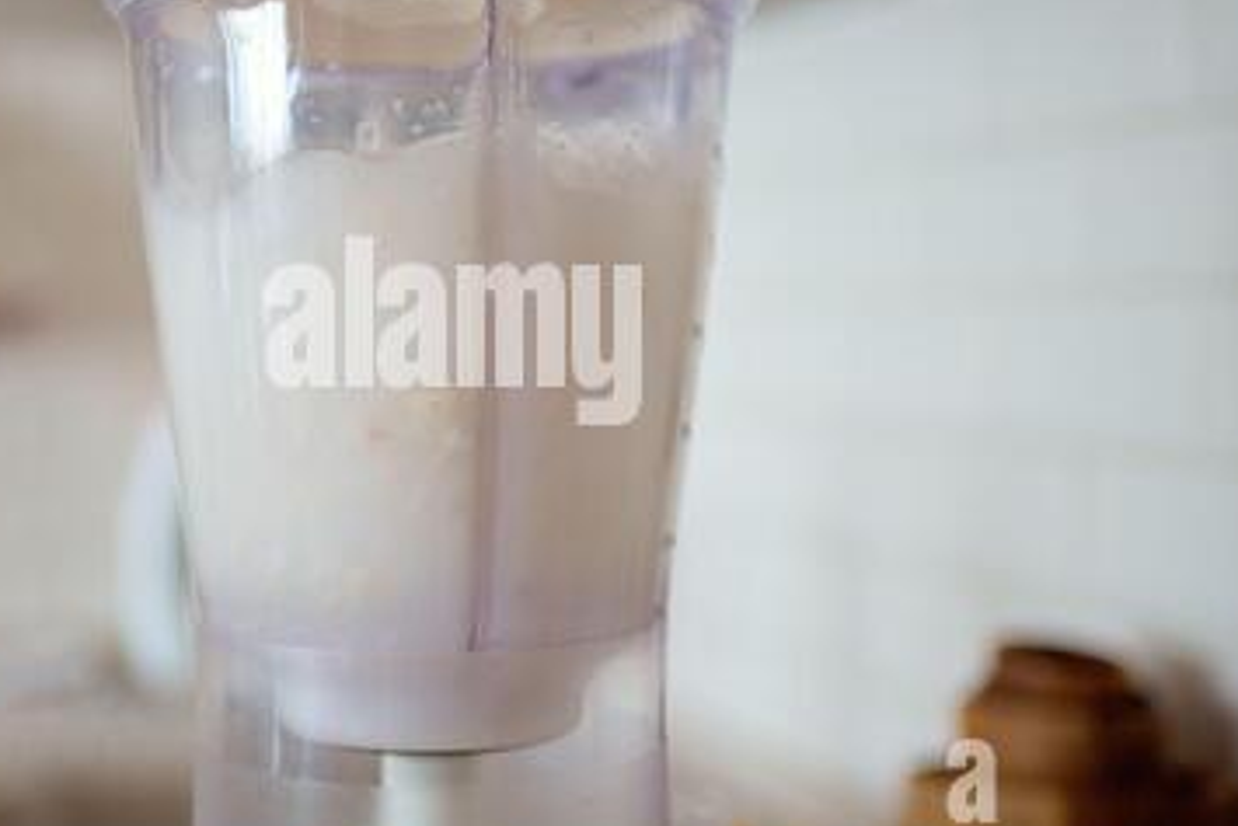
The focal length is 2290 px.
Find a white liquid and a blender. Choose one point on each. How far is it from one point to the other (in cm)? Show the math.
White liquid: at (427, 461), depth ≈ 52.7 cm
Blender: at (430, 329), depth ≈ 53.0 cm
Difference across the image ≈ 3.1 cm
Depth difference = 53.0 - 52.7 = 0.3 cm
Distance = √(difference across the image² + depth difference²) = √(3.1² + 0.3²) = 3.1 cm
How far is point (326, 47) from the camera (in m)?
0.534
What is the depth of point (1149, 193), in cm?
72.6
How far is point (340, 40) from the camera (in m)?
0.535
